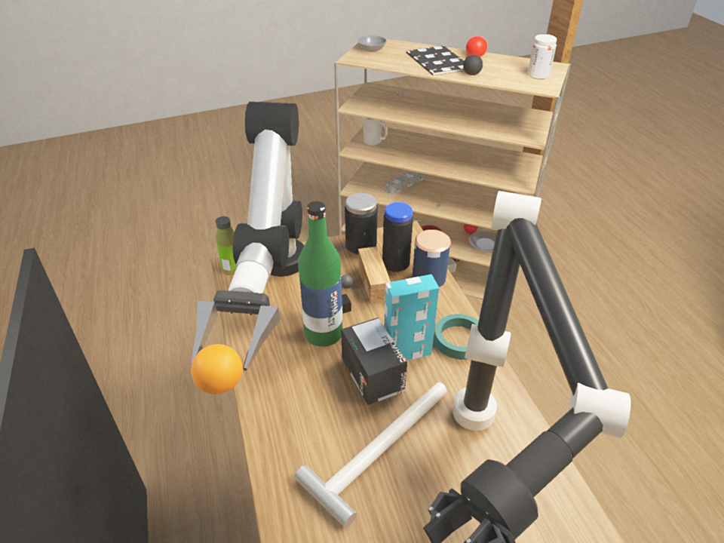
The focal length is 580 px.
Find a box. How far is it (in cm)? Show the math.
Location: (412, 314)
Edges: (384, 315), (435, 318)
Size in the image = √((435 − 384)² + (318 − 315)²) = 51 px
True size ≈ 9.3 cm
Depth = focal length × true size ÷ size in the image = 580 × 9.3 ÷ 51 = 105.8 cm
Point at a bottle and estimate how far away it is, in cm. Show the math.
Location: (320, 282)
Edges: (299, 274), (340, 273)
Size in the image = √((340 − 299)² + (274 − 273)²) = 41 px
True size ≈ 7.3 cm
Depth = focal length × true size ÷ size in the image = 580 × 7.3 ÷ 41 = 103.3 cm
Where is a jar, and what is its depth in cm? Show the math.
Location: (397, 236)
Edges: (396, 271), (398, 202)
Size in the image = √((398 − 396)² + (271 − 202)²) = 69 px
True size ≈ 15.4 cm
Depth = focal length × true size ÷ size in the image = 580 × 15.4 ÷ 69 = 129.4 cm
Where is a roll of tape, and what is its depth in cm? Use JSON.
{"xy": [448, 323], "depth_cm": 115.8}
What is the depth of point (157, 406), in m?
2.066
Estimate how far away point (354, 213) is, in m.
1.267
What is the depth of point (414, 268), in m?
1.242
